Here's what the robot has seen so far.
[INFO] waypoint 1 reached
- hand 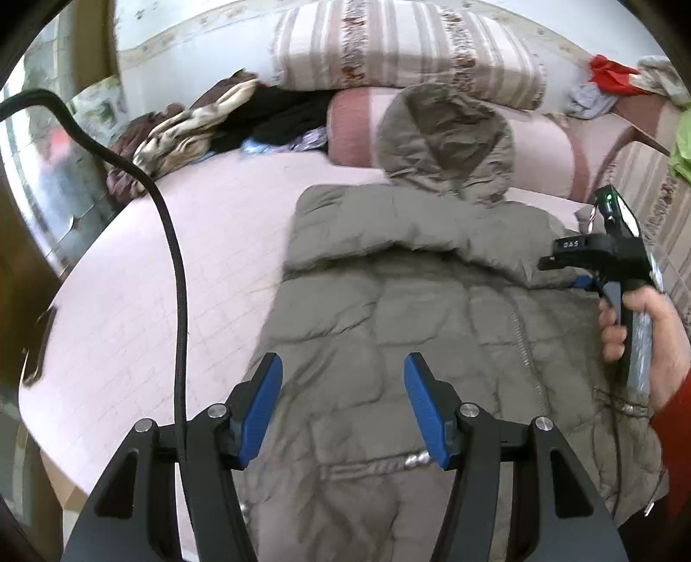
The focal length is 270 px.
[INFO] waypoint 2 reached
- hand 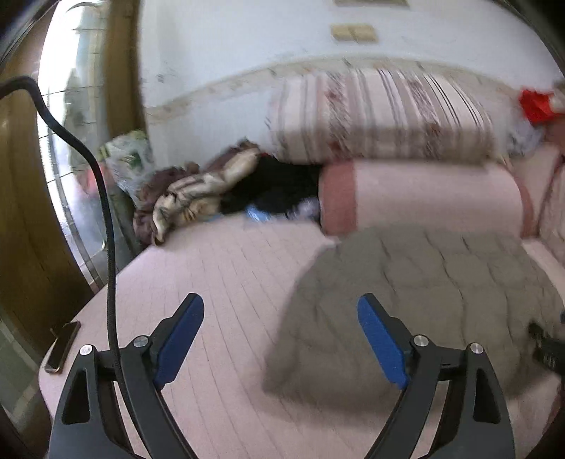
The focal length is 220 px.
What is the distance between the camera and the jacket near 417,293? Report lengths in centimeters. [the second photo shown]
22.0 centimetres

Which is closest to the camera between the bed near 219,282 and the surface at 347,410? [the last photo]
the surface at 347,410

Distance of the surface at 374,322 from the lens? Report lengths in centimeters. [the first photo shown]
22.9 centimetres

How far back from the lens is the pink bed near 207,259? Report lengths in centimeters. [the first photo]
33.9 centimetres

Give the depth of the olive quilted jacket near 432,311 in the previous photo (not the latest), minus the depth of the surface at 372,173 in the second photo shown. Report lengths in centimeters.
-32.1 centimetres

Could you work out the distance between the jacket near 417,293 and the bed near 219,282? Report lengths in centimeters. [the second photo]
38.2 centimetres

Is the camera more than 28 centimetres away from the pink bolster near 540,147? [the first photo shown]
yes

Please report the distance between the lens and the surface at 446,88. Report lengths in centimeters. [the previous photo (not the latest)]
36.8 centimetres

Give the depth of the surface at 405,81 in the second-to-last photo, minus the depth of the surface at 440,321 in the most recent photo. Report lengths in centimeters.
33.1 centimetres

